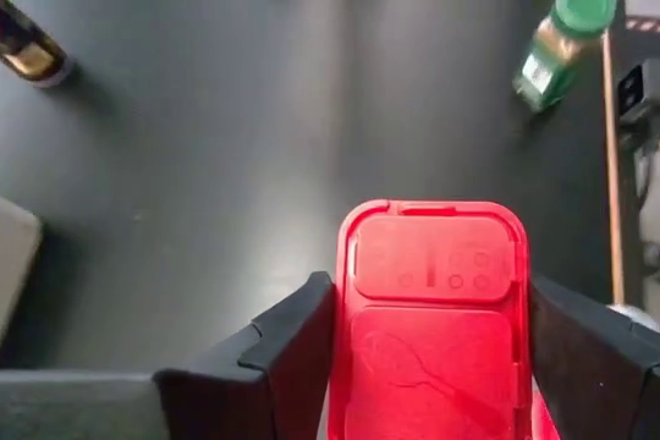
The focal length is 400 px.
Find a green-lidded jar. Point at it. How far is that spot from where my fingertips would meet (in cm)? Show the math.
Where the fingertips would meet: pixel (424, 296), depth: about 11.0 cm
Green-lidded jar: pixel (578, 18), depth: about 32.8 cm
Ahead = object depth - fingertip depth = 32.8 - 11.0 = 21.8 cm
Right of the fingertips: about 14.9 cm
Down from the fingertips: about -19.3 cm
Total distance = sqrt(ahead^2 + right^2 + down^2) = sqrt(21.8^2 + 14.9^2 + (-19.3)^2) = 32.7 cm
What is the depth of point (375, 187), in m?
0.411
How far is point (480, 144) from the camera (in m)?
0.437
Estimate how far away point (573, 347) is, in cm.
7.7
